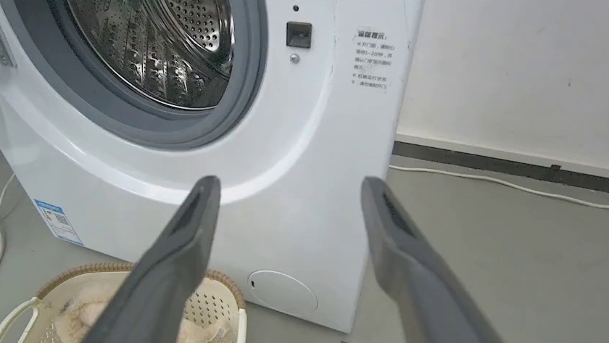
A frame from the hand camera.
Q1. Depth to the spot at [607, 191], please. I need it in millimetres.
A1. 854

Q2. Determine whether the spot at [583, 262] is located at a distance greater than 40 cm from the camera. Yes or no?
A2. Yes.

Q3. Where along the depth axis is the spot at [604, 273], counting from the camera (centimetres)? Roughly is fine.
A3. 70

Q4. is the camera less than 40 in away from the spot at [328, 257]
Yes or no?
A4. Yes.

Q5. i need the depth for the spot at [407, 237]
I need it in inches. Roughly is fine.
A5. 4

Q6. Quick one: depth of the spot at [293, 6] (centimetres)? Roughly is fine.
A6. 30

